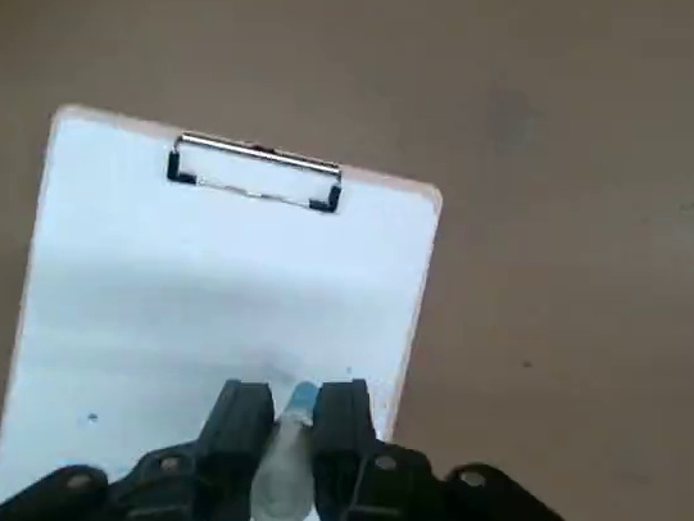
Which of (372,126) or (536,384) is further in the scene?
(536,384)

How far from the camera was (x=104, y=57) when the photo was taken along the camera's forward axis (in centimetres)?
25.4

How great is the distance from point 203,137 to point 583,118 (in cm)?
23.8

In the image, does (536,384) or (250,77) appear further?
(536,384)

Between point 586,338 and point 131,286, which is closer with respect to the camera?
point 131,286

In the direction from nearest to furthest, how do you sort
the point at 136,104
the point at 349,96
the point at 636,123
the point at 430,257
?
the point at 136,104, the point at 349,96, the point at 430,257, the point at 636,123

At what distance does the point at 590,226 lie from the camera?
33.1 centimetres

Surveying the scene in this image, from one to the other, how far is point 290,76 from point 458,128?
0.11 m

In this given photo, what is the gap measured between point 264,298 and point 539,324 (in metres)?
0.18

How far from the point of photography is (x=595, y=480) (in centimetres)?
35.2

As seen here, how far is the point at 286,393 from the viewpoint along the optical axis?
29.2cm

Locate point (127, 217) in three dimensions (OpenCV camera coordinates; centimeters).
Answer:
(-11.9, -2.3, 26.2)

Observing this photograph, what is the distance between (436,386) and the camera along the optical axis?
31.8cm

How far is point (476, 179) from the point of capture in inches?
12.17

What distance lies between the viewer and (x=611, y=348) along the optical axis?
0.34 m

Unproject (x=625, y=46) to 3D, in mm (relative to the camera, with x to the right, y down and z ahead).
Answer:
(180, -139, 323)

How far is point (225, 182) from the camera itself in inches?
10.67

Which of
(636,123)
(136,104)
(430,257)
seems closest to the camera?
(136,104)

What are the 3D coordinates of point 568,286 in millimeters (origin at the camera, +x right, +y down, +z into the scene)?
(146, 17, 331)

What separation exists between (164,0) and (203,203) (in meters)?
0.11

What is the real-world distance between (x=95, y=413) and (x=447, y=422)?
211 mm

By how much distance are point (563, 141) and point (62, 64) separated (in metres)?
0.30

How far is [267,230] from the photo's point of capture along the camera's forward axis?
0.28 meters
